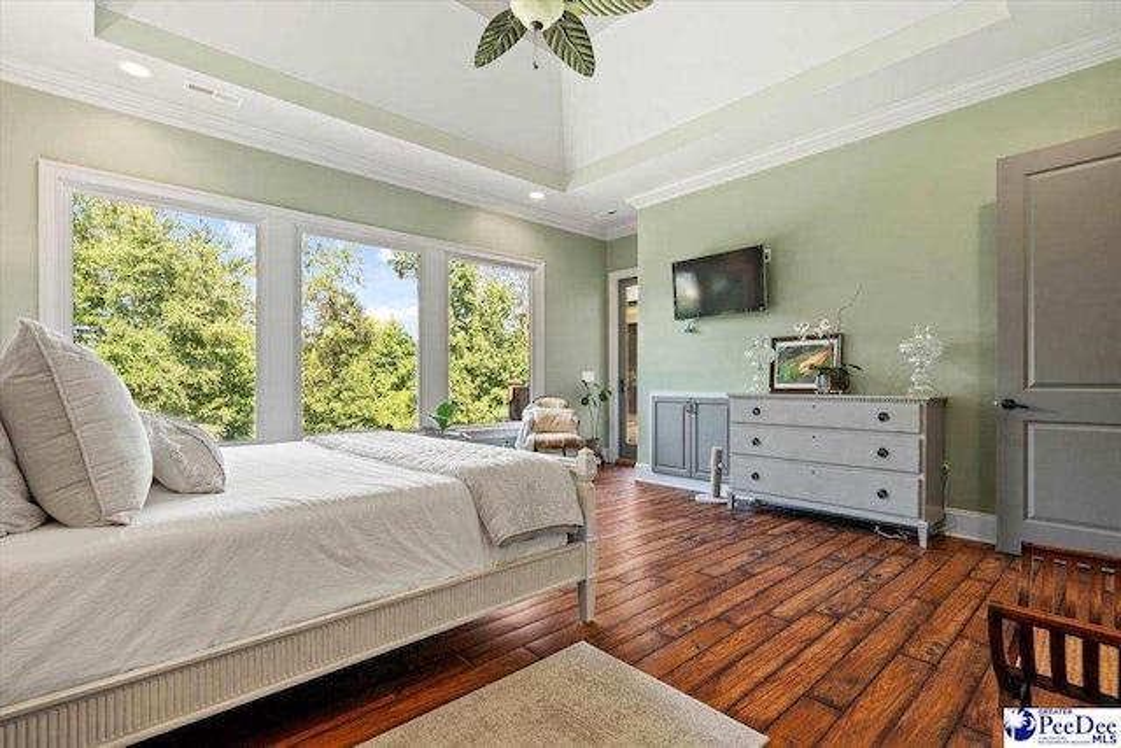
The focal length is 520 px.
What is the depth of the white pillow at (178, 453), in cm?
164.4
